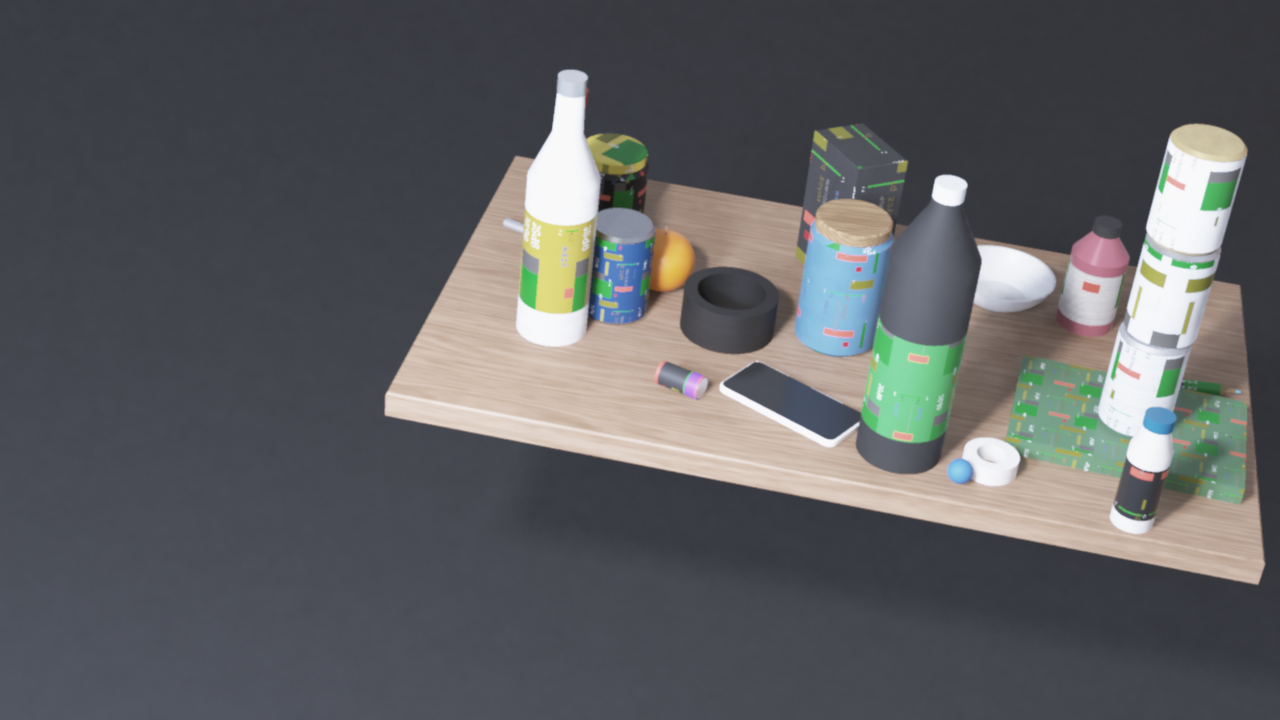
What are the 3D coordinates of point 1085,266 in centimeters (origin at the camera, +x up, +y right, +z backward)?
(10.4, 49.5, -235.5)

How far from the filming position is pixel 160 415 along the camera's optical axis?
3172 millimetres

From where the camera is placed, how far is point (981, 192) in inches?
158.33

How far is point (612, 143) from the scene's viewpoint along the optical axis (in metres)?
2.472

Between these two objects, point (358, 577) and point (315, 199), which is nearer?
point (358, 577)

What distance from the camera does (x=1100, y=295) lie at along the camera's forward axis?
236.7cm

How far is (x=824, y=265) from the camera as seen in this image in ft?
7.388

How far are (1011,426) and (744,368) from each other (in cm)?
28.7

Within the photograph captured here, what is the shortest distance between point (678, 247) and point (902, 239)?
0.381 m

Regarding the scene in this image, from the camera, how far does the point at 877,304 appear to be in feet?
7.504

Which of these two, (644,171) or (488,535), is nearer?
(644,171)

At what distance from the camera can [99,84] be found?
13.275 ft

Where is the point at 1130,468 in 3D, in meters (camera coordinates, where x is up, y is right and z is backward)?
(-0.106, 0.477, -2.062)

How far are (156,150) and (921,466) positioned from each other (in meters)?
2.128

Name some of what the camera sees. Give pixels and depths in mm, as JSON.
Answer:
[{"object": "can", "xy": [1169, 296], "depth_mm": 2099}]

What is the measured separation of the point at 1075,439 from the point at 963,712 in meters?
0.717

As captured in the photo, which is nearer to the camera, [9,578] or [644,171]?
[644,171]

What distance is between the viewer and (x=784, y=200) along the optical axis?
154.35 inches
